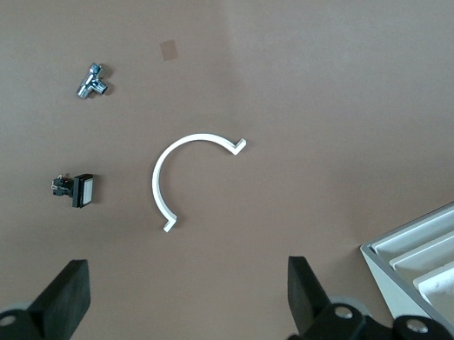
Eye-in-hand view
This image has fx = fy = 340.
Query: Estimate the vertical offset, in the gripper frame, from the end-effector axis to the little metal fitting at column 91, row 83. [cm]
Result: up: 11.5 centimeters
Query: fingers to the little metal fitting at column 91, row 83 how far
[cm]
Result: 43.7 centimeters
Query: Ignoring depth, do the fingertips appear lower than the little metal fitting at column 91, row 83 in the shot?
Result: yes
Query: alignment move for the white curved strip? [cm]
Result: right: 4.8 centimeters, then up: 1.0 centimeters
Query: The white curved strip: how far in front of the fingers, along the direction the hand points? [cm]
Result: 38.3 centimeters
